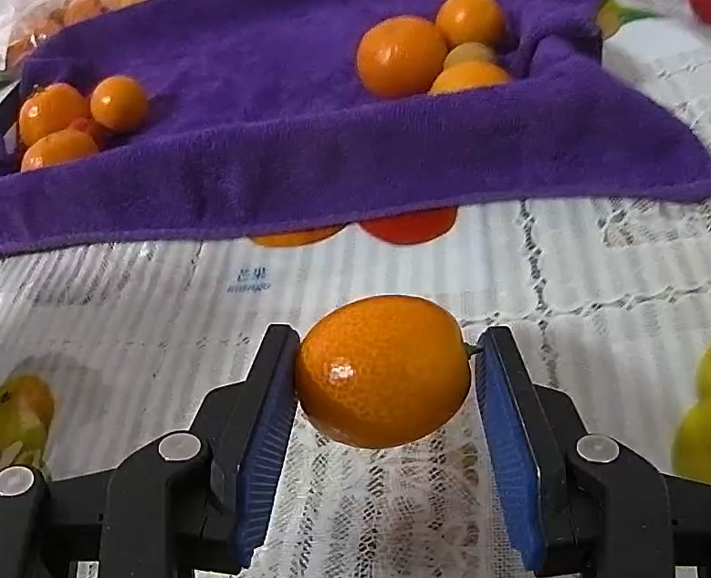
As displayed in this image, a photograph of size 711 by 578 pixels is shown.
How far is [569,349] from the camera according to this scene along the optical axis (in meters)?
0.149

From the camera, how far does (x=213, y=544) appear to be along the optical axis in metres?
0.071

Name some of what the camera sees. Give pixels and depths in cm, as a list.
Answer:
- small orange (383,370): 10.2 cm
- towel (287,162): 19.3 cm
- tablecloth (653,272): 15.6 cm

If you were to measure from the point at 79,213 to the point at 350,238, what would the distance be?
0.390 feet

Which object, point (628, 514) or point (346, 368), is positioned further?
point (346, 368)

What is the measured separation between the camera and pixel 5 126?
30.5 cm

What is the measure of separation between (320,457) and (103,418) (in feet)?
0.255

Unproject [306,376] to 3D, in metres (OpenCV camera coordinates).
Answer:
(-0.010, 0.017, 0.108)

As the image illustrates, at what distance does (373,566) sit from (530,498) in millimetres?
64

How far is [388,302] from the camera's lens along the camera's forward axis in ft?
0.367

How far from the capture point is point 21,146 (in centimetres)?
29.5

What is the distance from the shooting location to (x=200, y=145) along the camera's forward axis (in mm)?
194

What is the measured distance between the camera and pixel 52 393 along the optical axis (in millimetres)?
184

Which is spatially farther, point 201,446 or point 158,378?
point 158,378

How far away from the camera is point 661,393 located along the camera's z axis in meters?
0.132

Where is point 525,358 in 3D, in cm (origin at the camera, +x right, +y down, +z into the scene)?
(4.7, 2.0, 15.2)

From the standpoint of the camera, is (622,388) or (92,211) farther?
(92,211)

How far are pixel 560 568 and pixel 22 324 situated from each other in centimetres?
22.2
